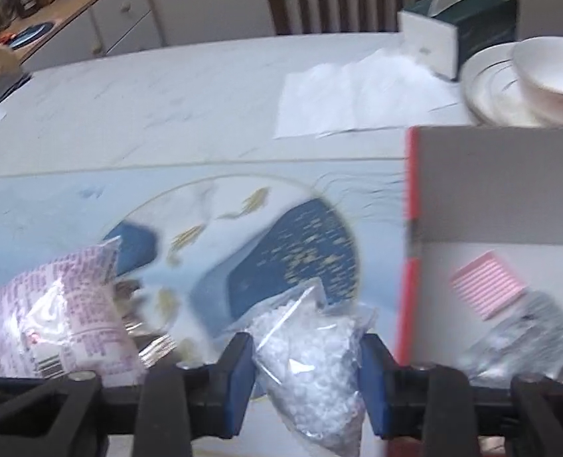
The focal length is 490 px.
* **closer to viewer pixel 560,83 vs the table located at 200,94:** Pixel 560,83.
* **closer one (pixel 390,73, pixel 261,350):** Pixel 261,350.
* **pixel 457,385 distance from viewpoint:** 9.0 centimetres.
